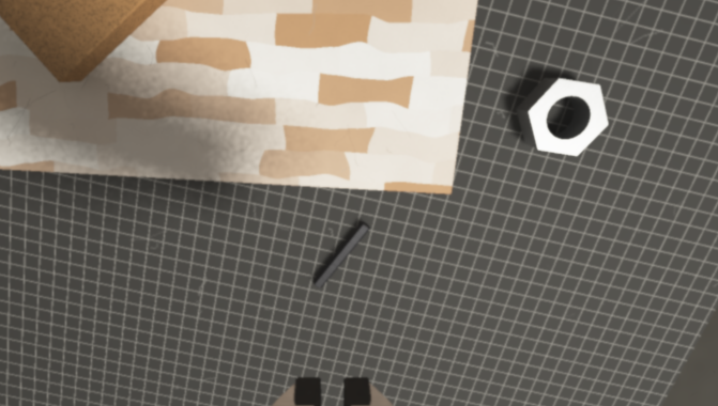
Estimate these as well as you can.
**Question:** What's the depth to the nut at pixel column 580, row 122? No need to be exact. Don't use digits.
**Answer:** two hundred thirty-four millimetres

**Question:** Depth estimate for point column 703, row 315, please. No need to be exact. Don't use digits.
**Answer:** two hundred seventy-five millimetres

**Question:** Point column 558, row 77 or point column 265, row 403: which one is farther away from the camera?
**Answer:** point column 265, row 403

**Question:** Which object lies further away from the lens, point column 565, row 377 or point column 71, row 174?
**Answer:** point column 565, row 377

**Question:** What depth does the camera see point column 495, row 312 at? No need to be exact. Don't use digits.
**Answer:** two hundred seventy-one millimetres

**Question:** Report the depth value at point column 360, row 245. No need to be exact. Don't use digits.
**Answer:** two hundred fifty-seven millimetres

